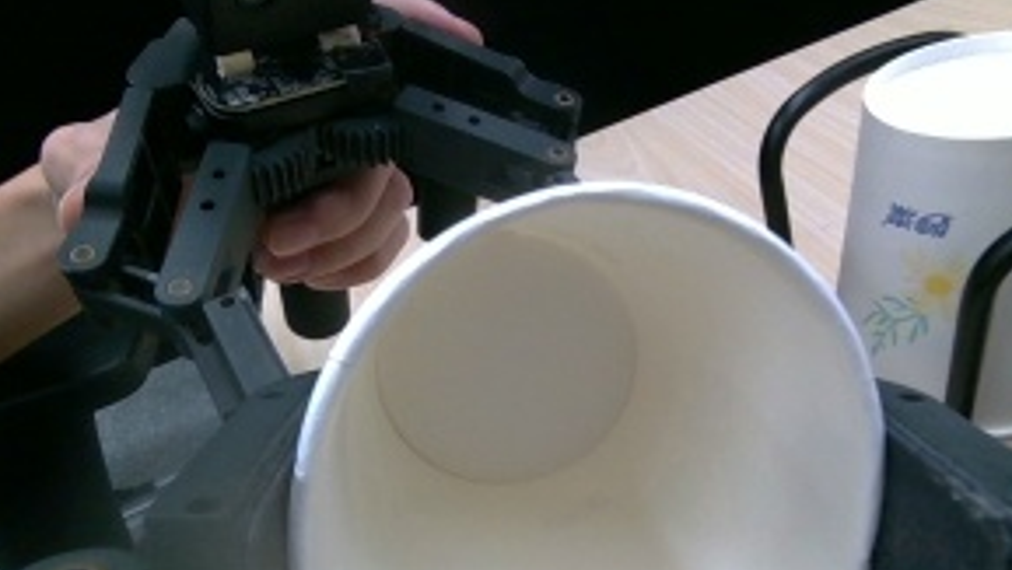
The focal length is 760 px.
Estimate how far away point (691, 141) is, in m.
0.467
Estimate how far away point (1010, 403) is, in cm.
18.9
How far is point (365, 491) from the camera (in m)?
0.103
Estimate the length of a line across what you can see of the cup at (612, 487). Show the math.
Physical size ≈ 6.3 cm
Edges: (295, 487), (880, 487)
Size in pixels = 880 − 295 = 585 px
